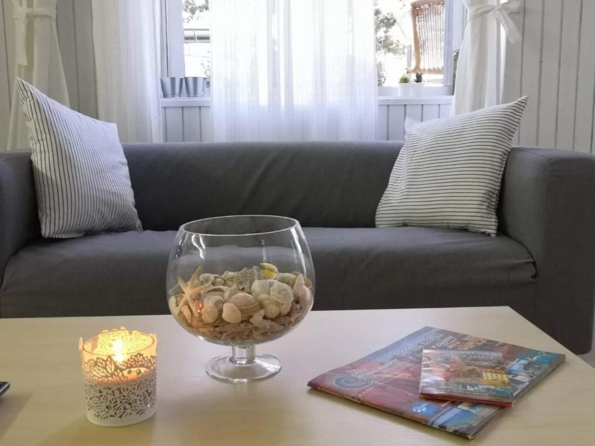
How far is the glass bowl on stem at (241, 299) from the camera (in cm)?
81.2
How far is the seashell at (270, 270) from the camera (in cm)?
82.2
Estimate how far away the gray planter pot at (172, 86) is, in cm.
295.7
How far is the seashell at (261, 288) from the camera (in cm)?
80.0
